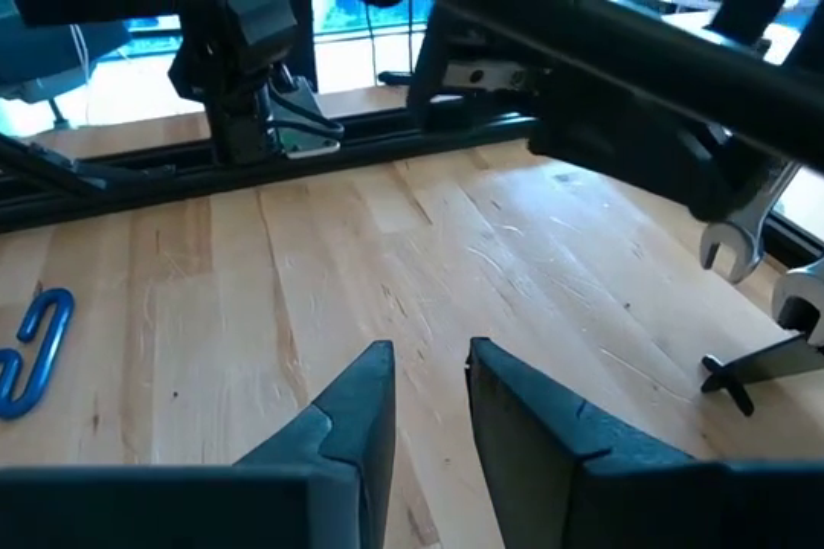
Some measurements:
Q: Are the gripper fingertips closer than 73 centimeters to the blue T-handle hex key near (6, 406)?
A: yes
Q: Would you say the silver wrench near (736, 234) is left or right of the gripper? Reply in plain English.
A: Compared with the jaws, the silver wrench near (736, 234) is off to the right.
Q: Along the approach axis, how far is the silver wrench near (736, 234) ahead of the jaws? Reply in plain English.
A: Ignoring sideways offset, the silver wrench near (736, 234) is ahead of the fingertips along the gripper's axis by 11.8 centimeters.
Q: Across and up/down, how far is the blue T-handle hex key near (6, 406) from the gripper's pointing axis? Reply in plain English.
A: The in-plane displacement from the gripper axis to the blue T-handle hex key near (6, 406) amounts to 23.2 centimeters left and 11.4 centimeters down.
